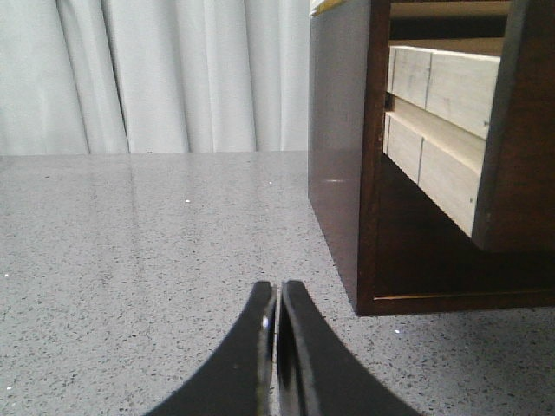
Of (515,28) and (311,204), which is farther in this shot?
(311,204)

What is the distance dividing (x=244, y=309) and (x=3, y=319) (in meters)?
0.28

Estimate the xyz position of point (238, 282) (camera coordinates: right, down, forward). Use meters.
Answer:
(-0.032, 0.073, 0.341)

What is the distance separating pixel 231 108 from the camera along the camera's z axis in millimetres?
732

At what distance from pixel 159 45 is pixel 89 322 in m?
0.52

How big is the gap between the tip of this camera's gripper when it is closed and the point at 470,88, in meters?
0.10

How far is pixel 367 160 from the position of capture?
10.17 inches

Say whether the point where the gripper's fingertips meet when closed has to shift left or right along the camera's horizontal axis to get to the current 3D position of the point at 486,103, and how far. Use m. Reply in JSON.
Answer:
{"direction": "right", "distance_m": 0.068}

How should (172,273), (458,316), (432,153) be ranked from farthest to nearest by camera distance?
(172,273), (458,316), (432,153)

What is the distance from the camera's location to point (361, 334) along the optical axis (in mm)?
276

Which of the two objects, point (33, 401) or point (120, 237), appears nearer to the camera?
point (33, 401)

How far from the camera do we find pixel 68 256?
39.1cm

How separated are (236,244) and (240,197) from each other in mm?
137

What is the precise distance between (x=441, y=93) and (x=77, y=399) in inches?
9.35

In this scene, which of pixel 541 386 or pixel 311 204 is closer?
pixel 541 386

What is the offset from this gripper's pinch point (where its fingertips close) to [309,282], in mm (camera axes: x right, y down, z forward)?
(25, 39, 222)

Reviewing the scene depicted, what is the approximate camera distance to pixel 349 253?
300 millimetres

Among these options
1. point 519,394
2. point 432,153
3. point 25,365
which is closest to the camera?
point 432,153

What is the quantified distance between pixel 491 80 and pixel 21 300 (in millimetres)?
342

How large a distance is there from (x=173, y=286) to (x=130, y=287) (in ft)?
0.11

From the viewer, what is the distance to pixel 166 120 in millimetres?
737

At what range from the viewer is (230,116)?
2.420ft

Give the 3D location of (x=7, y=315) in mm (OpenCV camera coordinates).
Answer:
(-191, 89, 305)

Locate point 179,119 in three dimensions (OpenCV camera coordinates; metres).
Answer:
(-0.169, -0.124, 0.739)

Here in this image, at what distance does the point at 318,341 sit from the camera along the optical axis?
8.2 centimetres

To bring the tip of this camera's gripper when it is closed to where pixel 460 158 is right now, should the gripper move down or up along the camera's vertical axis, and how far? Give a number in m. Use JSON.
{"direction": "up", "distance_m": 0.045}

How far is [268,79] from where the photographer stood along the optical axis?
0.73 m
